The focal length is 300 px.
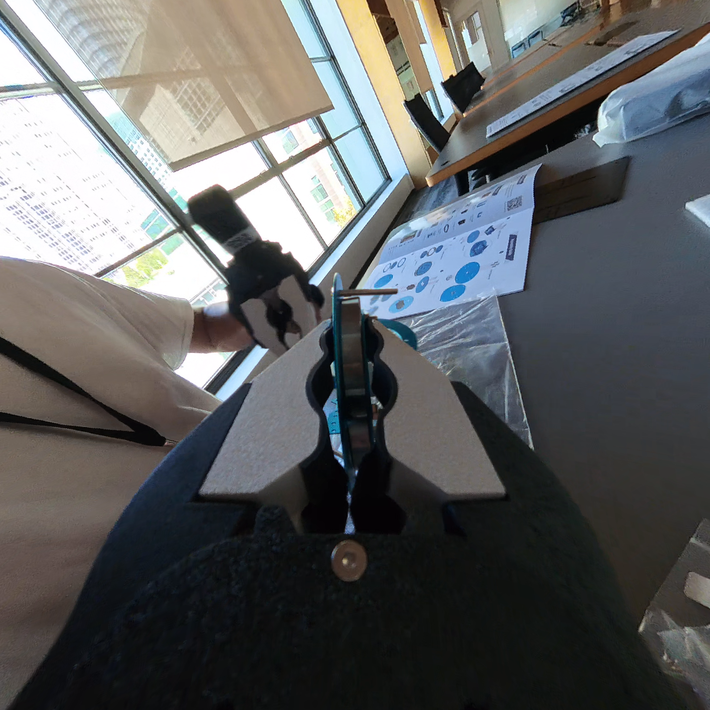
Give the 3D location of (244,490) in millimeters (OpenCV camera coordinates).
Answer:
(-24, 29, 64)

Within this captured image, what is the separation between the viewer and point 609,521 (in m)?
0.148

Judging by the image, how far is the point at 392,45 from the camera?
4.307 metres

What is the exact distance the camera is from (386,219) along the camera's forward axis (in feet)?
12.057

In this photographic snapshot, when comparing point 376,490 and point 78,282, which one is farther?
point 78,282

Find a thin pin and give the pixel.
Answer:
(368, 292)

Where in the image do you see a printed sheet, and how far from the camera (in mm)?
(461, 261), 438 mm

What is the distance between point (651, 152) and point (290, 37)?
148.51 inches

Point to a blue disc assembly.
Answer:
(351, 365)

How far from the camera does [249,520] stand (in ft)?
0.199

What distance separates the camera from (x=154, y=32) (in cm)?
178.1

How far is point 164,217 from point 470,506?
2.361m

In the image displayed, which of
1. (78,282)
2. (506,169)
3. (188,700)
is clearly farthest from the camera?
(506,169)

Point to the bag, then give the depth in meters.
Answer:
(472, 353), 0.287 meters

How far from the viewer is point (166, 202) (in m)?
1.837

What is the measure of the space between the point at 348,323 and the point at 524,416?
0.157 metres

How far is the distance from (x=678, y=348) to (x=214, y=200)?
361 mm

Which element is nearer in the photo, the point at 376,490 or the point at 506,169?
the point at 376,490

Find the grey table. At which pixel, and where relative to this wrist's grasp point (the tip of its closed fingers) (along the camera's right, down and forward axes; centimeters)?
(614, 345), offset (18.8, 0.9, 6.3)

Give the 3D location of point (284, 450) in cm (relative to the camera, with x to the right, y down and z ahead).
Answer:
(-1.7, 2.3, 7.3)

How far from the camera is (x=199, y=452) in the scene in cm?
7.3

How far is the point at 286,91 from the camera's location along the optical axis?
263.2 centimetres
